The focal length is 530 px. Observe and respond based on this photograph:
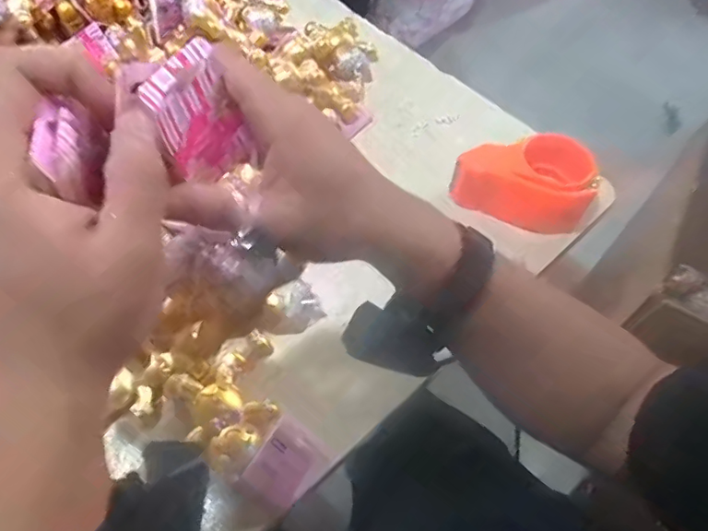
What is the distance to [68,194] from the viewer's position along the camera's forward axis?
201 mm

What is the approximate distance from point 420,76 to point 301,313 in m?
0.397

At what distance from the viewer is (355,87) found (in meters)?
0.683

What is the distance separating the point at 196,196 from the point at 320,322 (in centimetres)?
29.4

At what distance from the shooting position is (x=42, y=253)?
7.39 inches

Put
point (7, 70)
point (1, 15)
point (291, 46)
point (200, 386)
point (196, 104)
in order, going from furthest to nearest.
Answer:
1. point (291, 46)
2. point (1, 15)
3. point (200, 386)
4. point (196, 104)
5. point (7, 70)

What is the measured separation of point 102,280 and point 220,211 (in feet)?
0.224

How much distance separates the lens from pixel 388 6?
68.50 inches

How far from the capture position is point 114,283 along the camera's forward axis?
202 millimetres

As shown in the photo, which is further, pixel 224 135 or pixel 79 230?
pixel 224 135

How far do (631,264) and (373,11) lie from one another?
1401mm

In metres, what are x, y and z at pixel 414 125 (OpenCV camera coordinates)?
(0.077, -0.180, 0.686)

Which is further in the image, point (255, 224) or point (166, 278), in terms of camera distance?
point (255, 224)

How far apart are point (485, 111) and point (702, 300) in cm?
36.4

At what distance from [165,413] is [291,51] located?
0.481 metres

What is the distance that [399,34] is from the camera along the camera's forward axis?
1.821m

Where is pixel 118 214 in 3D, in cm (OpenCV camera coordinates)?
(-8.9, -1.9, 20.0)

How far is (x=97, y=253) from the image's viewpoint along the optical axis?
196 mm

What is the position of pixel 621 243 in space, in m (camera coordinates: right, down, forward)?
(0.351, -0.029, 0.701)

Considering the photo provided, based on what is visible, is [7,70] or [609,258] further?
[609,258]

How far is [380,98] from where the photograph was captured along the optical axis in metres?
0.717

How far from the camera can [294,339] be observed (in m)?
0.510

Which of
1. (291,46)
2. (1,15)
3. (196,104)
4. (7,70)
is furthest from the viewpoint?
(291,46)
